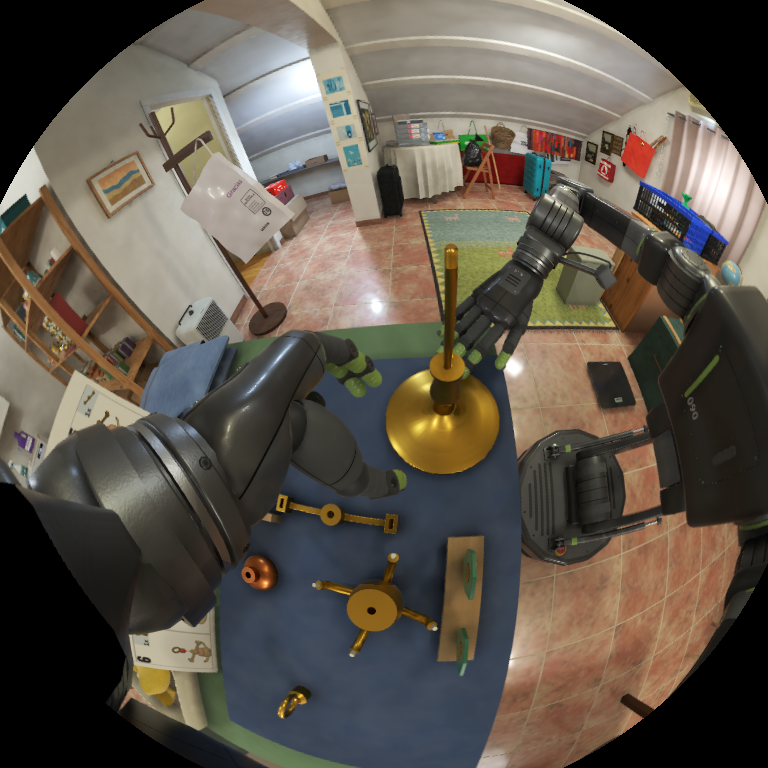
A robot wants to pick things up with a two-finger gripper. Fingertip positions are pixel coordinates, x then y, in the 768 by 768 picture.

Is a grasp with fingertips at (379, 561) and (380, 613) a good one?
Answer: No

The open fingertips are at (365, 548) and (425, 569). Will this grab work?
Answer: No

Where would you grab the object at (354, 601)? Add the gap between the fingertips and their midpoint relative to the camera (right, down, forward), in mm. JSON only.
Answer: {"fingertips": [[345, 586], [412, 586]], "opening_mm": 74, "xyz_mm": [-6, 219, 213]}

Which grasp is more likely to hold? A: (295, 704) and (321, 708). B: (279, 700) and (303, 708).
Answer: B

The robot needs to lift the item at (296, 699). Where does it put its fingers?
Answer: [[282, 681], [301, 721]]

